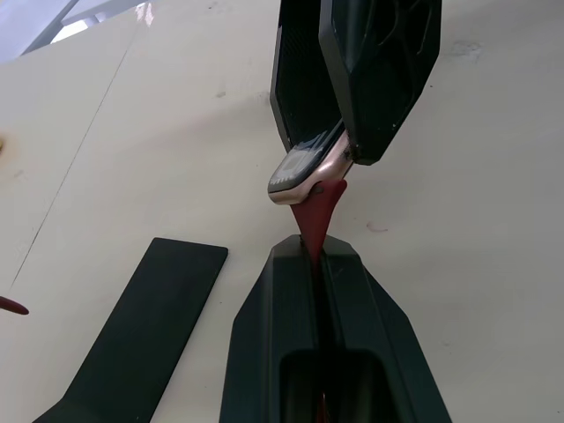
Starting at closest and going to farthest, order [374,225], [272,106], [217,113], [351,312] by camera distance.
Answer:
[351,312]
[272,106]
[374,225]
[217,113]

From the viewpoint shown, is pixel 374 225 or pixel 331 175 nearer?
pixel 331 175

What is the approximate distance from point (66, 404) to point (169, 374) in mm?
58

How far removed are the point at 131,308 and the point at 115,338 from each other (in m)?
0.02

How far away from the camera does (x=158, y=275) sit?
20.8cm

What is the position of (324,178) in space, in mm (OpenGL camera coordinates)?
(10, 8, -80)

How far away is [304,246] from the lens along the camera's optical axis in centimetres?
8.1

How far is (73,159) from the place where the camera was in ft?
1.08

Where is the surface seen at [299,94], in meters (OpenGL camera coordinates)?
(0.006, 0.037, -0.111)

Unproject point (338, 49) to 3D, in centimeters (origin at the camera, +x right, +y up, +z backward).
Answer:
(1.2, 3.2, -6.9)

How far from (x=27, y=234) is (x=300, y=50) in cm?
28.8

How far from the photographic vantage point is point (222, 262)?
19.7 centimetres

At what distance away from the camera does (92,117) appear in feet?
1.20

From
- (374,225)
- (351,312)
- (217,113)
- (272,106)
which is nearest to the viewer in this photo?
(351,312)

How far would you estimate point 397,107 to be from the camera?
0.08 metres

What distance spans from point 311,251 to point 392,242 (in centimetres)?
9.4

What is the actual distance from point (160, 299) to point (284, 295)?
15.3 cm

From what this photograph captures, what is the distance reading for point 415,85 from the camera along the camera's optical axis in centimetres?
7.9

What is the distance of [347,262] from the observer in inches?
2.94

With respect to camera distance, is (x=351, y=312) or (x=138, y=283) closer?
(x=351, y=312)

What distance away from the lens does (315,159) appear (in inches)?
3.21

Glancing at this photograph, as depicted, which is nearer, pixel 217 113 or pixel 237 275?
pixel 237 275
